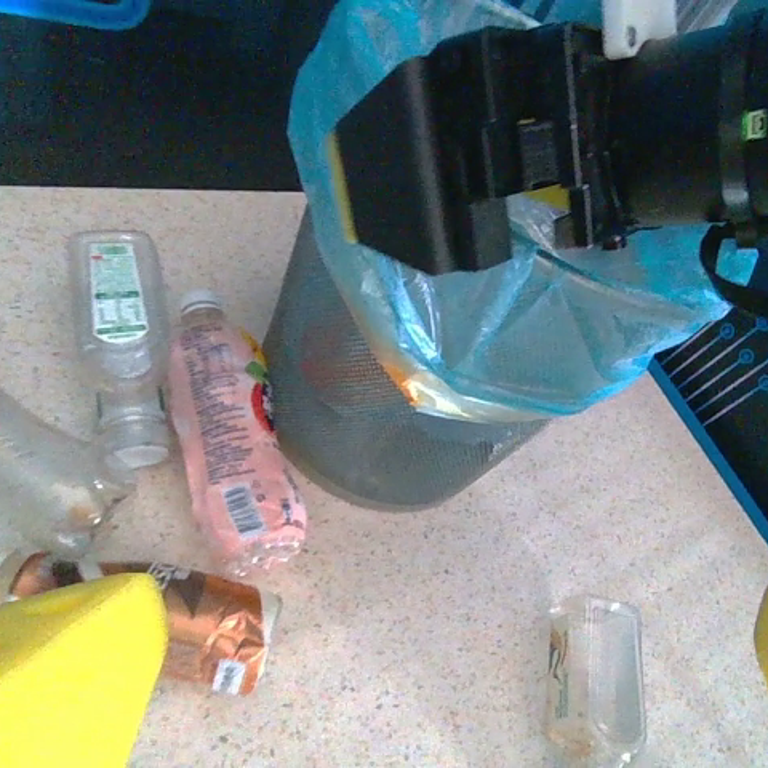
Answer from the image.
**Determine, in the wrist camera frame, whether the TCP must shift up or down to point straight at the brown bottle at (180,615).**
down

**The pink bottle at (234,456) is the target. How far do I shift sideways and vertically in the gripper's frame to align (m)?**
left by 0.141 m, then down by 0.146 m

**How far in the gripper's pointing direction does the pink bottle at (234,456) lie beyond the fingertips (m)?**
approx. 0.257 m

